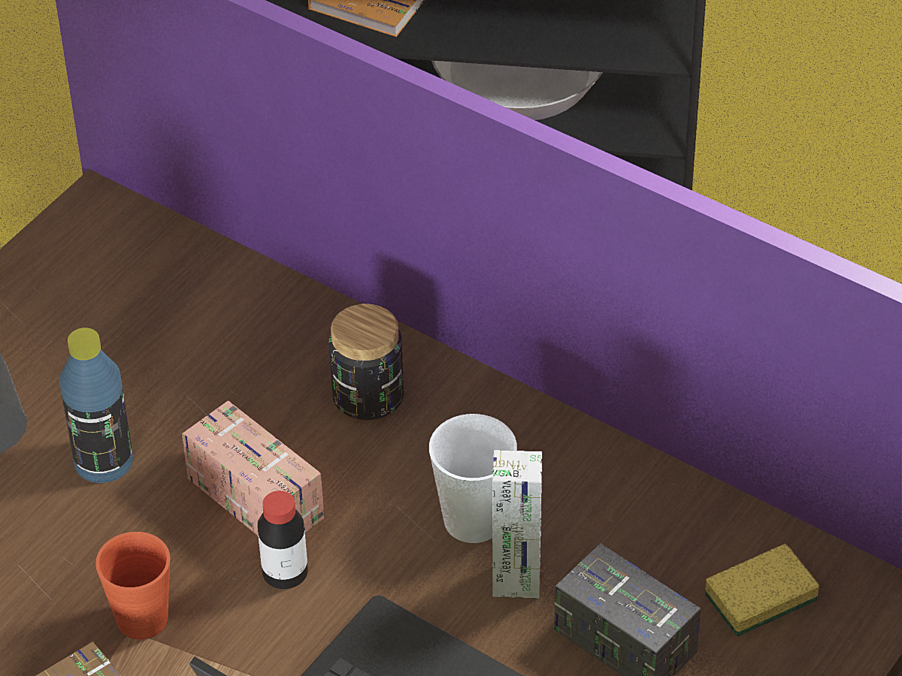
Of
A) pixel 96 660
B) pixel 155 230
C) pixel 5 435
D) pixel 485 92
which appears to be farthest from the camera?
pixel 485 92

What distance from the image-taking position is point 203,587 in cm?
255.6

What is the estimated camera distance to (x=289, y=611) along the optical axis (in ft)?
8.318

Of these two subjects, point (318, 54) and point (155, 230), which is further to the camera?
point (155, 230)

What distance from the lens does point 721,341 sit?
2502mm

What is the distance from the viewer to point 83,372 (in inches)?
100.24

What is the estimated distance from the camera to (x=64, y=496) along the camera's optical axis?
2636 mm

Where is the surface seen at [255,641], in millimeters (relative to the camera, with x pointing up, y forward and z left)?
(-284, 2513, 183)

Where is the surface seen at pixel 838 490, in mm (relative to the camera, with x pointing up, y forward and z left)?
(-145, 2540, -367)

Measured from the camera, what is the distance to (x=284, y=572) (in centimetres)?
253.5

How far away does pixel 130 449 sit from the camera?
264.9 centimetres

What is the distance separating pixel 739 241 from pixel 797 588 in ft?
1.145

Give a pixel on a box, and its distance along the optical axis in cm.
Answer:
[516, 523], 246.1 cm

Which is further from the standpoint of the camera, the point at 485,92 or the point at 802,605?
the point at 485,92

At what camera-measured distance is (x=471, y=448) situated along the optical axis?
2.582 m

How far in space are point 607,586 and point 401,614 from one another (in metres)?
0.200

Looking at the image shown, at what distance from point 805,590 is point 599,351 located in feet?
1.021

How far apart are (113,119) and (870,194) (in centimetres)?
153.0
